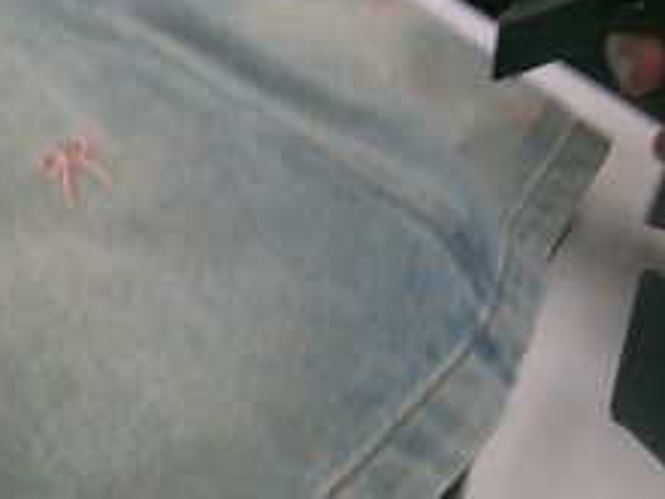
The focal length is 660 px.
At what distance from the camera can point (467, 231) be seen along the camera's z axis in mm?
223

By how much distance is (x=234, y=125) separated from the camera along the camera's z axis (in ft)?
0.649

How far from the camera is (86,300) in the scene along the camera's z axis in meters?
0.137

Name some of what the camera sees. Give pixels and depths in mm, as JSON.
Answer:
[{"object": "hem", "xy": [427, 430], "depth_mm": 170}]

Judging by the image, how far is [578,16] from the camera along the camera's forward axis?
9.59 inches

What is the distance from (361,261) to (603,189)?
0.657 ft

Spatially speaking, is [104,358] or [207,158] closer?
[104,358]

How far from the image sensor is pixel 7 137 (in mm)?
149

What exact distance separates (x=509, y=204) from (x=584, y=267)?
4.8cm

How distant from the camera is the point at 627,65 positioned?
0.249 metres

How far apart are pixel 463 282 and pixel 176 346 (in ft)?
0.329

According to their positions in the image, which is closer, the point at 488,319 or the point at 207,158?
the point at 207,158

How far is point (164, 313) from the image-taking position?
146mm

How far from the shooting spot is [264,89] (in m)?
0.220

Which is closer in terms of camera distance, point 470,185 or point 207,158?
point 207,158

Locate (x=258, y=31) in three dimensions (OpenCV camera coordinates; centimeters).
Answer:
(-2.8, -7.9, 24.2)

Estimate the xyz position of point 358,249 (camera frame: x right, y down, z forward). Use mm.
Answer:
(7, 0, 192)

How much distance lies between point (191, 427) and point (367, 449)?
0.044 metres
